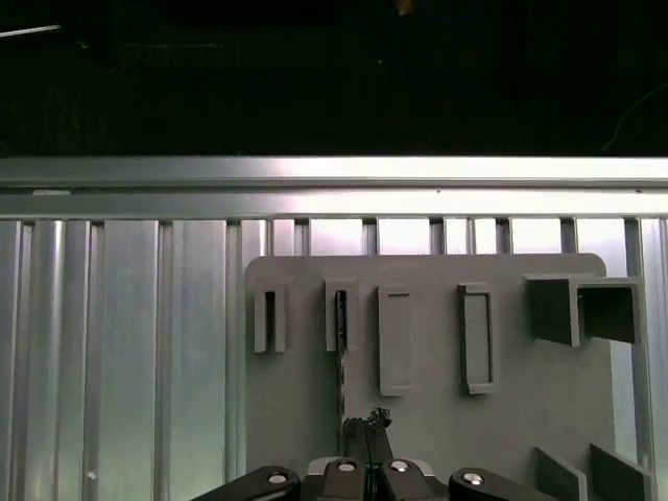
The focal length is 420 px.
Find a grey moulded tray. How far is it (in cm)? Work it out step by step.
Pixel: (481, 350)
Opposite edges: (246, 380), (610, 377)
Size in the image = √((610 − 246)² + (380 − 377)²) = 364 px
True size ≈ 20.7 cm
Distance from the camera = focal length × true size / size in the image = 420 × 20.7 / 364 = 23.9 cm
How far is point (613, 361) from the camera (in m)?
0.240
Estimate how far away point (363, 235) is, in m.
0.241
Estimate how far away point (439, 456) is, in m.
0.228
